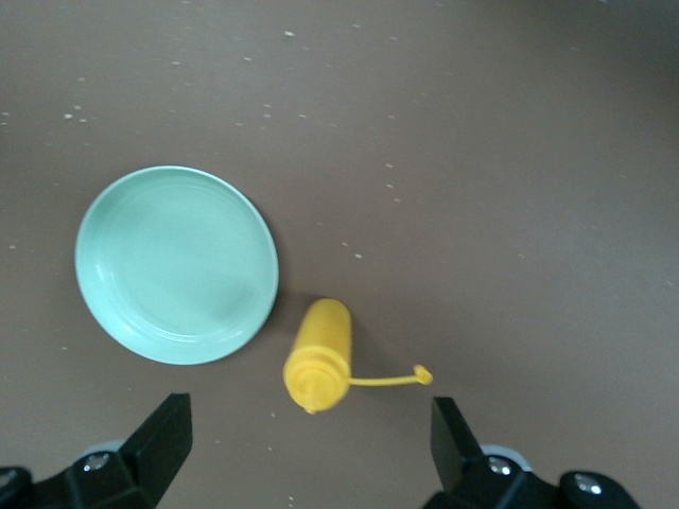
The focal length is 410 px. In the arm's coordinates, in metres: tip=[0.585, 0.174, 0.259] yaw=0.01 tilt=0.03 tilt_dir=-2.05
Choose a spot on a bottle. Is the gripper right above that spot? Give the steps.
Bottle: pixel (318, 354)
Where the gripper would land: (333, 277)
Error right in the picture ≈ -0.007 m
Error up in the picture ≈ -0.029 m
Picture right, in the arm's axes = (cos(yaw), sin(yaw)) = (cos(0.01), sin(0.01)) = (1.000, 0.010)
Picture up, in the arm's axes = (-sin(yaw), cos(yaw)) = (-0.010, 1.000)
Move = error right * picture right + error up * picture up = -0.007 * (1.000, 0.010) + (-0.029) * (-0.010, 1.000) = (-0.007, -0.029) m
Target = tip + move = (0.585, 0.174) + (-0.007, -0.029) = (0.578, 0.145) m
Distance to move = sqrt((-0.007)^2 + (-0.029)^2) = 0.030 m
Lined up (within 0.02 m)? 0.030 >= 0.02, so no
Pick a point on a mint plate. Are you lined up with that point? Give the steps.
Mint plate: pixel (176, 263)
Where the gripper would land: (333, 277)
Error right in the picture ≈ -0.160 m
Error up in the picture ≈ 0.017 m
Picture right, in the arm's axes = (cos(yaw), sin(yaw)) = (cos(0.01), sin(0.01)) = (1.000, 0.010)
Picture up, in the arm's axes = (-sin(yaw), cos(yaw)) = (-0.010, 1.000)
Move = error right * picture right + error up * picture up = -0.160 * (1.000, 0.010) + 0.017 * (-0.010, 1.000) = (-0.160, 0.015) m
Target = tip + move = (0.585, 0.174) + (-0.160, 0.015) = (0.425, 0.189) m
Distance to move = sqrt((-0.160)^2 + 0.015^2) = 0.161 m
Lined up (within 0.02 m)? 0.161 >= 0.02, so no
